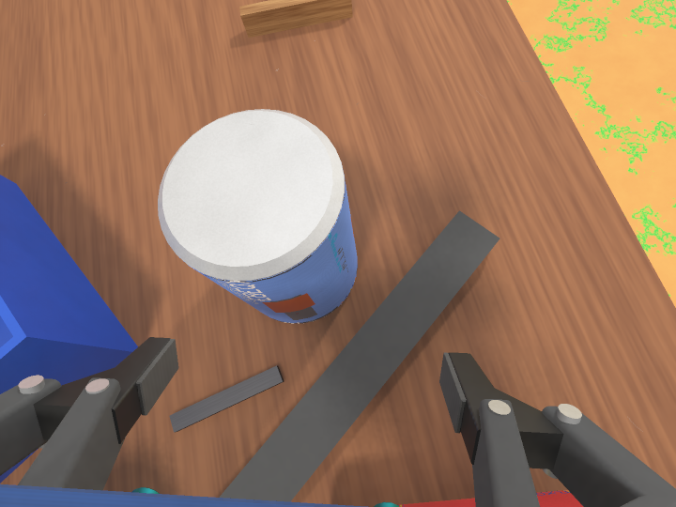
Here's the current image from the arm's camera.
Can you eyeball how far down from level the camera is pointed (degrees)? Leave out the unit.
71
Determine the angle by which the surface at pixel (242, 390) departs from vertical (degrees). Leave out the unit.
90
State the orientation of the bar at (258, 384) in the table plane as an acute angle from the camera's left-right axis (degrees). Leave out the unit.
24
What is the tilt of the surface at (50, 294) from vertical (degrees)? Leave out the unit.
0
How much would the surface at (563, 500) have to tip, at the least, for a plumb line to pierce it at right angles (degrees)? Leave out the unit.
77
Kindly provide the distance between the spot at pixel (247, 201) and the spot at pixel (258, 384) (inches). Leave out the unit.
4.9
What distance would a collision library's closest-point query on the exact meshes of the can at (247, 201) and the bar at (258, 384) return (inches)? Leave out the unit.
1.0
